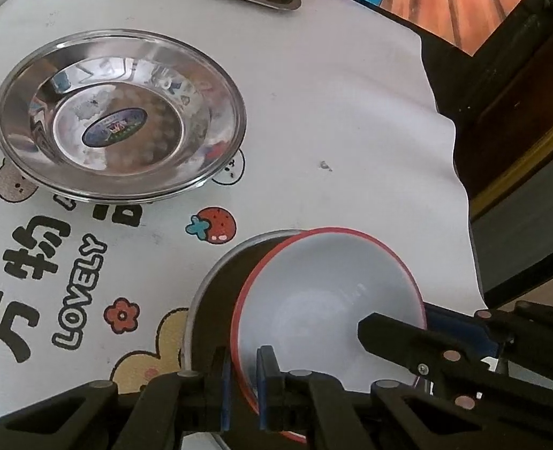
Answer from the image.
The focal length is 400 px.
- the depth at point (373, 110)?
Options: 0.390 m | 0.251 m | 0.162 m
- 0.390 m
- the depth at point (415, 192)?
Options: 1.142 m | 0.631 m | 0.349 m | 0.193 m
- 0.349 m
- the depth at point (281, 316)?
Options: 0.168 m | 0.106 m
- 0.168 m
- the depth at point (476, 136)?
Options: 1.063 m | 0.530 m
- 1.063 m
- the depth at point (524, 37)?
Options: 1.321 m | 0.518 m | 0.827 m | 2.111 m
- 0.827 m
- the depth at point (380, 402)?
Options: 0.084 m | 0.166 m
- 0.084 m
